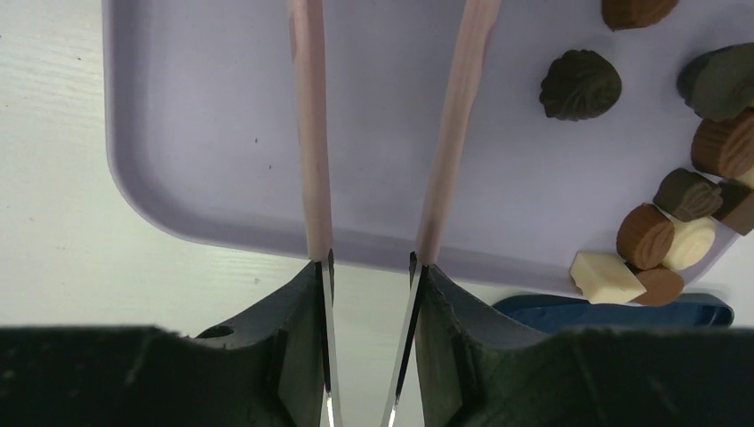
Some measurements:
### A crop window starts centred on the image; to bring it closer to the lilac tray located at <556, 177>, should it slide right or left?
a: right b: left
a

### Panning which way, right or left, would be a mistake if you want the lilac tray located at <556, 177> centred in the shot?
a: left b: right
a

